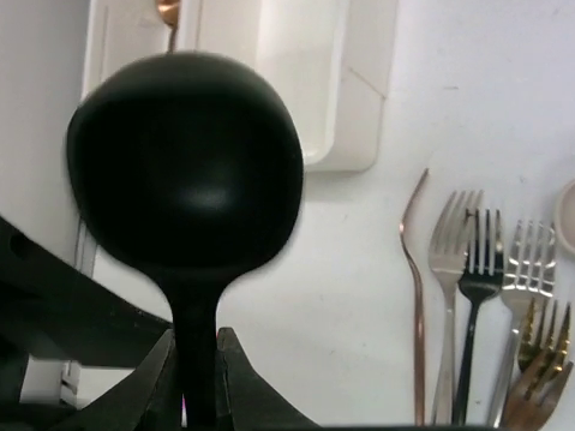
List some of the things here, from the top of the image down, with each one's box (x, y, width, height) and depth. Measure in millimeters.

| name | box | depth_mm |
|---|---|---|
| copper spoon | [399, 169, 30, 257] | 334 |
| silver fork | [429, 191, 54, 234] | 317 |
| black fork | [451, 210, 53, 215] | 303 |
| silver fork | [486, 220, 70, 207] | 287 |
| gold fork | [517, 299, 53, 73] | 287 |

